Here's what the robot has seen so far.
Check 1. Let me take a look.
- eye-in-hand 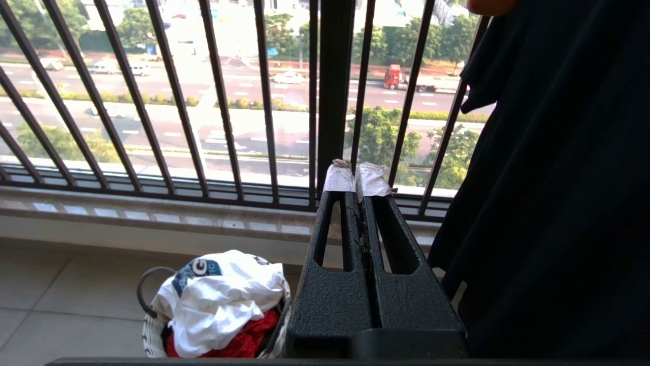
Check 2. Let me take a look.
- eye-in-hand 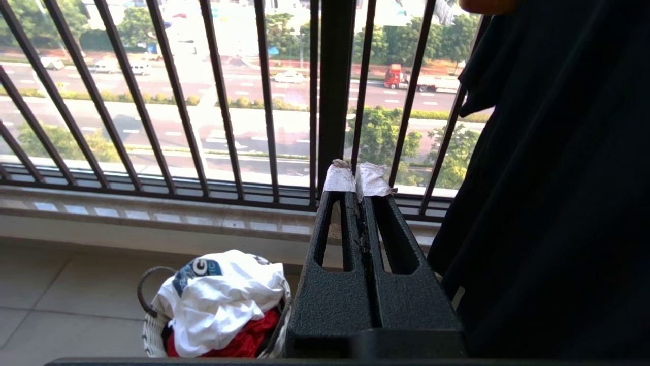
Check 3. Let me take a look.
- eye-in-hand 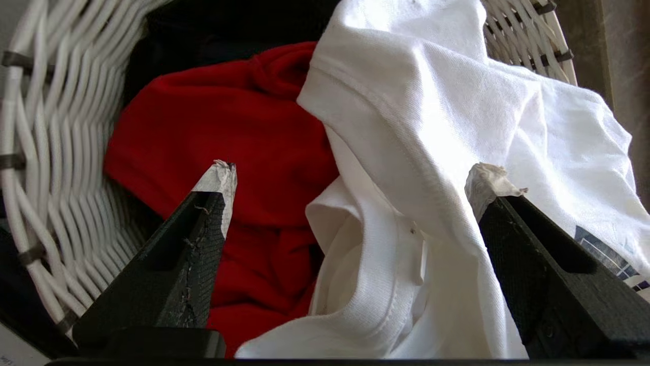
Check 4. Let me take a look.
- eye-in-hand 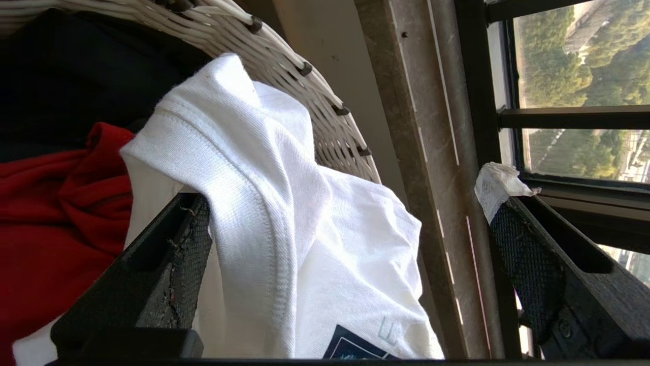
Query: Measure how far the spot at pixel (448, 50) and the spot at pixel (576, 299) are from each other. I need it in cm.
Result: 41 centimetres.
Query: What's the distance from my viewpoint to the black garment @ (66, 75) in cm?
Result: 18 centimetres.
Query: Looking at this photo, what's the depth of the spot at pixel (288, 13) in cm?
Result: 49 centimetres.
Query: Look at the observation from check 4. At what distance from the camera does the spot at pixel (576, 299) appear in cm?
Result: 7 centimetres.
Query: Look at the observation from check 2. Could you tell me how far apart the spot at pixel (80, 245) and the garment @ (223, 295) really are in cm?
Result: 94 centimetres.
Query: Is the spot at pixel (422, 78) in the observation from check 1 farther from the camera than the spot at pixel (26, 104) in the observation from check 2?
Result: No.
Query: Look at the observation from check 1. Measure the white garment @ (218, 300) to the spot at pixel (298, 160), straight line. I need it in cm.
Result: 52 centimetres.
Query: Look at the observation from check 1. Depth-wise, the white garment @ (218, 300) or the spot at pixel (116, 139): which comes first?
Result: The white garment @ (218, 300).
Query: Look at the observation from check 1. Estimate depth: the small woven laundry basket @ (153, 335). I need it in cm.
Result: 88 centimetres.
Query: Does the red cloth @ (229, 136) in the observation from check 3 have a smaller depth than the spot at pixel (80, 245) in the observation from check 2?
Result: Yes.
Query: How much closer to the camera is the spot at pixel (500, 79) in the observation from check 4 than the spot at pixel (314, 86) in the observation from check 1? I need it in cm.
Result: 51 centimetres.
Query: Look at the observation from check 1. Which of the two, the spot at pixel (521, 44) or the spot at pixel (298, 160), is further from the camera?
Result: The spot at pixel (298, 160).
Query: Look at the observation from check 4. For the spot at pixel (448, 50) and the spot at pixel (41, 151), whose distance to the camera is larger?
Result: The spot at pixel (448, 50).
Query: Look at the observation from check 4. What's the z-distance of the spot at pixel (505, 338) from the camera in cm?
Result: 64 centimetres.
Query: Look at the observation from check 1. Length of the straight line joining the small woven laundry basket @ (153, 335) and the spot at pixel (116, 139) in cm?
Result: 62 centimetres.
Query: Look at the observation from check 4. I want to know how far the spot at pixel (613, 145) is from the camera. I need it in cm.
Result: 41 centimetres.
